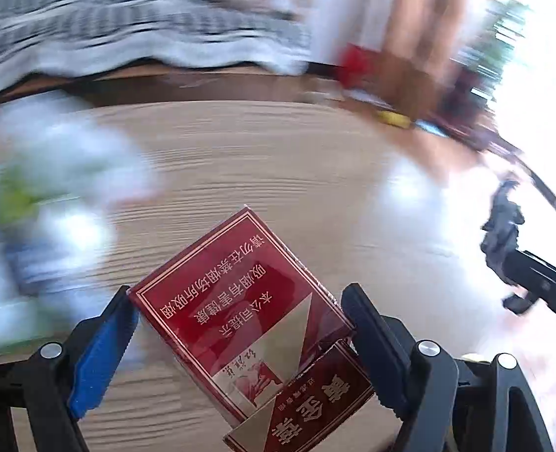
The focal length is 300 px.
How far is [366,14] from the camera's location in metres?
1.952

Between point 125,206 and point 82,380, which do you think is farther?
point 125,206

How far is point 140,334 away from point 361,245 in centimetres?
27.1

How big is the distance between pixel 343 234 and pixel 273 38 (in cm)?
102.7

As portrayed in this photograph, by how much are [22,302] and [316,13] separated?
2.328 metres

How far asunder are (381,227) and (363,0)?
232.7cm

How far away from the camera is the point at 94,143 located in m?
0.210

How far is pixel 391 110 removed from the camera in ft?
6.674

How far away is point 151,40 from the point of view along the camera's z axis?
83.8cm

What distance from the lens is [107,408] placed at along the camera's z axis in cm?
17.5

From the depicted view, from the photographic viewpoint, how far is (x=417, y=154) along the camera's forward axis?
1714 millimetres

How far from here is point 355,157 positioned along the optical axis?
1.692 ft

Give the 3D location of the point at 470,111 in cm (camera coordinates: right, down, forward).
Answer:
(168.7, -92.5, 208.7)

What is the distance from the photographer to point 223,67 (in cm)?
106.3

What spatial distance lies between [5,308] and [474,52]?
9.167ft

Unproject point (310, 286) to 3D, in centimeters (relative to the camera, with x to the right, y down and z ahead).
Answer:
(1.2, 2.2, 11.2)

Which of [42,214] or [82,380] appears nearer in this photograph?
[82,380]

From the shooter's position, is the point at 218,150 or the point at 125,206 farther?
the point at 218,150

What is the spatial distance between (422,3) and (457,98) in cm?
85.1

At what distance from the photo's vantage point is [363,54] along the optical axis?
2.076 metres

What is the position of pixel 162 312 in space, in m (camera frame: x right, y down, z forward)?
(-0.039, 0.031, 0.097)

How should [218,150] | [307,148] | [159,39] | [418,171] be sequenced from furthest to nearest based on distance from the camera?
[159,39] > [418,171] > [307,148] > [218,150]

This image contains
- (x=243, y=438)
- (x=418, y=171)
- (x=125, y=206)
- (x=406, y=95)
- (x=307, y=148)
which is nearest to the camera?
(x=243, y=438)
